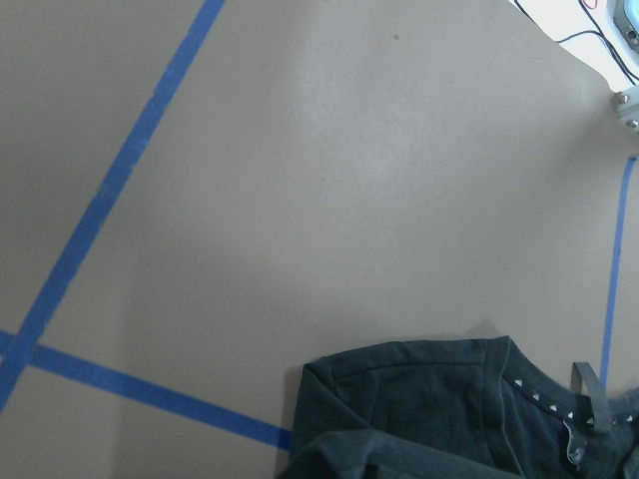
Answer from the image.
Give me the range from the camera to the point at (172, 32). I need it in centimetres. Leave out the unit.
26.8

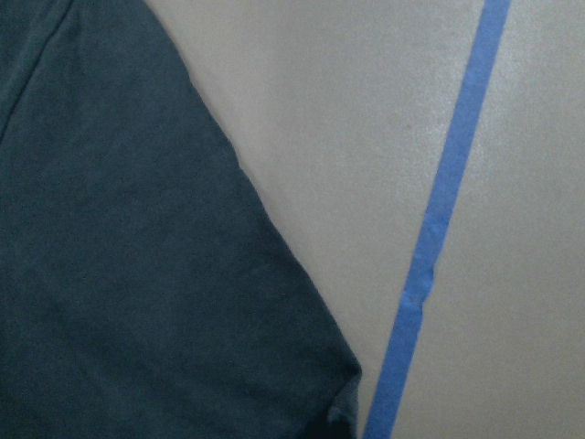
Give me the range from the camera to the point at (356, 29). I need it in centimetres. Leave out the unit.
18.2

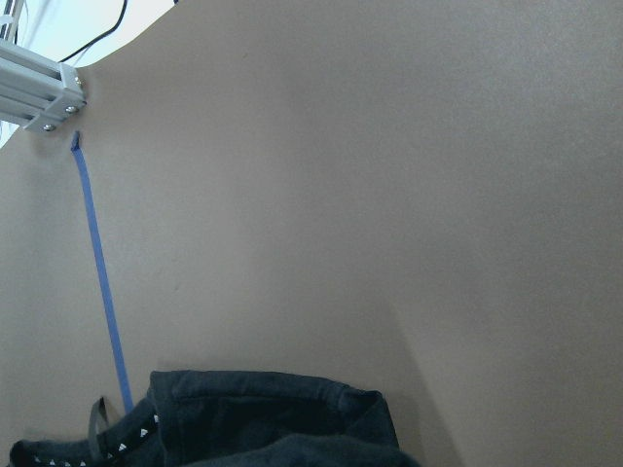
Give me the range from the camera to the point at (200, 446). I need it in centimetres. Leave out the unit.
30.6

